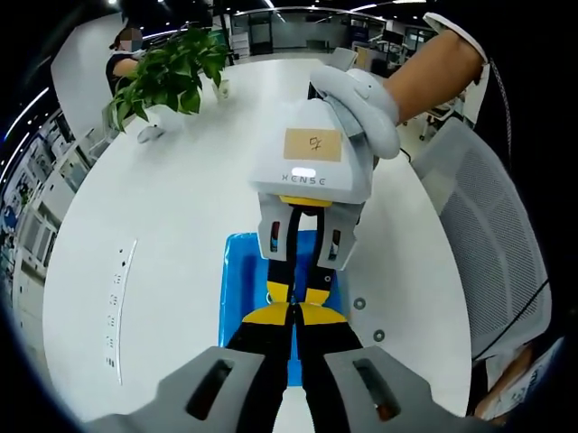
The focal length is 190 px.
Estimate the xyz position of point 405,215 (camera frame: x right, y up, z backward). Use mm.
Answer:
(192, 3, -288)

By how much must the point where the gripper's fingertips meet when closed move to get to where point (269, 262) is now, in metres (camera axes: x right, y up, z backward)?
(-0.024, 0.019, -0.048)

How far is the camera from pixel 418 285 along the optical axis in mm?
218

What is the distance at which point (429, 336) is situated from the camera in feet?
0.57

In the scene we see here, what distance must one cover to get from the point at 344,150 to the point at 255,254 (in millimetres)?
203

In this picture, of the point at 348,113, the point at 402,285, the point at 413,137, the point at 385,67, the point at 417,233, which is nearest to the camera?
the point at 348,113

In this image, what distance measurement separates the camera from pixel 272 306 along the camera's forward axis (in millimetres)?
108

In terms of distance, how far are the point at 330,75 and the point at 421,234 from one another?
0.953 feet

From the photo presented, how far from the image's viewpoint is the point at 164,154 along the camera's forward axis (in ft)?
1.37

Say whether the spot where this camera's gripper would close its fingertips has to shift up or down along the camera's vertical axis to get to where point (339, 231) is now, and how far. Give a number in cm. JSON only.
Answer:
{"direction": "up", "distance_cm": 4.7}

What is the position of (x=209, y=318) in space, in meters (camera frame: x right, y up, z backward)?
(-0.109, -0.132, -0.204)

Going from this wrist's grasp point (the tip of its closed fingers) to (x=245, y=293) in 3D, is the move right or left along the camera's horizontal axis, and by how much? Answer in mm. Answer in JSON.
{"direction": "left", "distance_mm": 64}

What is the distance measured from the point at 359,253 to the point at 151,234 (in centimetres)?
35.3

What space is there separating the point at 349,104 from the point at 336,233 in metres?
0.10

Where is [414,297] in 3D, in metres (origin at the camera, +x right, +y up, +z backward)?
(0.170, -0.112, -0.210)

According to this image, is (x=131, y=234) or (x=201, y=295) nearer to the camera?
(x=201, y=295)

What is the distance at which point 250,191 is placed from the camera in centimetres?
32.3

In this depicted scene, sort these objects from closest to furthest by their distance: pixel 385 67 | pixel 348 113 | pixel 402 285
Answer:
1. pixel 348 113
2. pixel 402 285
3. pixel 385 67

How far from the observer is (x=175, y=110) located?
0.37 m

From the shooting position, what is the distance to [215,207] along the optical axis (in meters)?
0.30

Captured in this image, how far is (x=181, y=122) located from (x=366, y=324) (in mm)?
742

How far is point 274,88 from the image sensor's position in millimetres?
647

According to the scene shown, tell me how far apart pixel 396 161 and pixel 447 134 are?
0.466ft

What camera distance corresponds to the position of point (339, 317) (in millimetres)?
83

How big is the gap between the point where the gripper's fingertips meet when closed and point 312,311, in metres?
0.02

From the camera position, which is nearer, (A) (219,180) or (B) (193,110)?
(A) (219,180)

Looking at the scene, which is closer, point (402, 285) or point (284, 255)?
point (284, 255)
